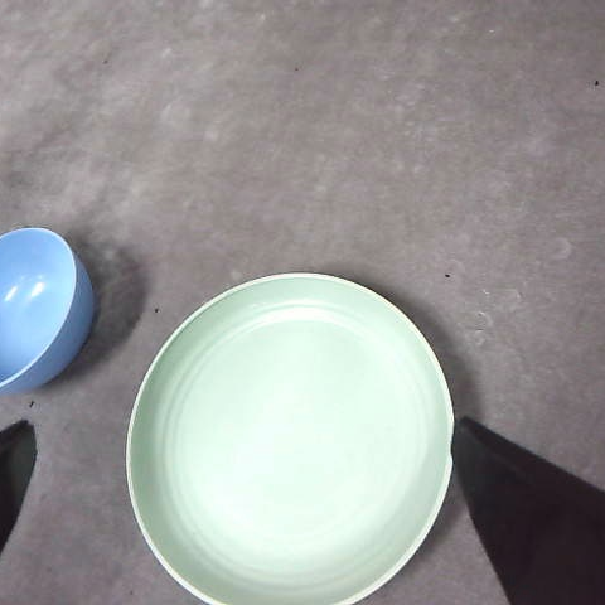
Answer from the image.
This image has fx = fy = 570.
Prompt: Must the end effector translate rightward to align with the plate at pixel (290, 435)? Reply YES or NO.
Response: YES.

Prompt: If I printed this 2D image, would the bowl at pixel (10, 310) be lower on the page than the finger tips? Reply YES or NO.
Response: NO.

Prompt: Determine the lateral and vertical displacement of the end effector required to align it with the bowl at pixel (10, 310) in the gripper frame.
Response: Left: 0.196 meters; down: 0.110 meters.

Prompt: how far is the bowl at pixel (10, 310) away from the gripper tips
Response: Roughly 0.409 meters.

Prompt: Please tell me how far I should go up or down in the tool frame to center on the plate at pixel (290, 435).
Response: Down: 0.130 meters.

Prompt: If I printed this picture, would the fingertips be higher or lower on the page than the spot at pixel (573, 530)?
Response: Higher.

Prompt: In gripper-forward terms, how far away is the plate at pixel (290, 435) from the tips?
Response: Roughly 0.189 meters.

